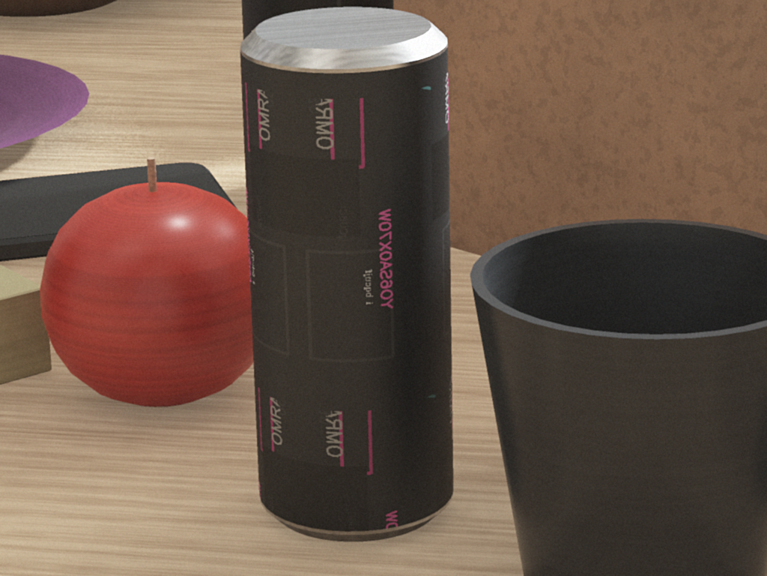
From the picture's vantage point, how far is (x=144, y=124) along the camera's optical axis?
102.2cm

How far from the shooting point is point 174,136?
3.293 ft

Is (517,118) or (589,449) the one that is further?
(517,118)

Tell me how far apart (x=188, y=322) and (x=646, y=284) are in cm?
14.2

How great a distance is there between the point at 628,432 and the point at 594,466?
13 mm

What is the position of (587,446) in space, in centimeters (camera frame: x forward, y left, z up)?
(56.2, -4.8, -3.7)

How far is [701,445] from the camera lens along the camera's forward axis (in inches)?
21.99

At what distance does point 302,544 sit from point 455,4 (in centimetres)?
25.8

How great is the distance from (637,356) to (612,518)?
45 millimetres

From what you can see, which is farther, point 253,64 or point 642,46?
point 642,46

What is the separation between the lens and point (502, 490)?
66.4 cm

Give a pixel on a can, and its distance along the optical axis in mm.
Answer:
(350, 269), 606 mm

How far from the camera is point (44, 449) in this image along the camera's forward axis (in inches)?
27.49

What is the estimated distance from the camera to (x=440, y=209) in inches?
24.24

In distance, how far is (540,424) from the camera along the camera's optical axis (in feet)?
1.864

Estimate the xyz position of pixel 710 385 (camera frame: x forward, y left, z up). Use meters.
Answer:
(0.551, -0.075, -0.022)

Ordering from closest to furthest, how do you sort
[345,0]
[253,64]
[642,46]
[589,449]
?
1. [589,449]
2. [253,64]
3. [642,46]
4. [345,0]

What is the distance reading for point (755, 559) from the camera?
58.7 cm
